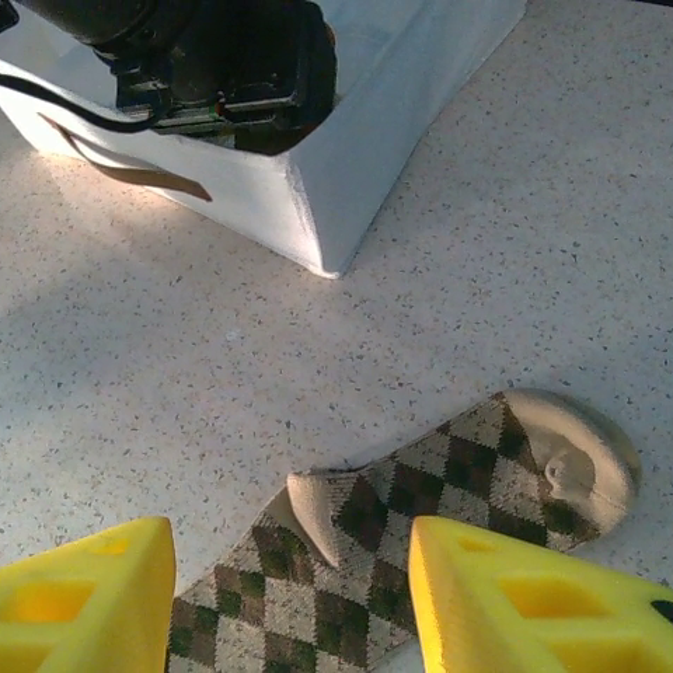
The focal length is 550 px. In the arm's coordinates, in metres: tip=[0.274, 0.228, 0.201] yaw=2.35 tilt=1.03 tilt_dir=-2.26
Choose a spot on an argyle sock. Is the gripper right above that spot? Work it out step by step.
Argyle sock: at (422, 505)
Going straight down, the gripper lands at: (362, 634)
Error right in the picture ≈ 0.034 m
Error up in the picture ≈ 0.055 m
Picture right, in the arm's axes = (cos(yaw), sin(yaw)) = (cos(2.35), sin(2.35)) = (-0.703, 0.711)
Picture up, in the arm's axes = (-sin(yaw), cos(yaw)) = (-0.711, -0.703)
Move = error right × picture right + error up × picture up = 0.034 × (-0.703, 0.711) + 0.055 × (-0.711, -0.703) = (-0.063, -0.014) m
New position = tip + move = (0.274, 0.228) + (-0.063, -0.014) = (0.211, 0.214) m
Distance to move = √((-0.063)² + (-0.014)²) = 0.065 m
Lined up (within 0.02 m)? 0.065 ≥ 0.02, so no
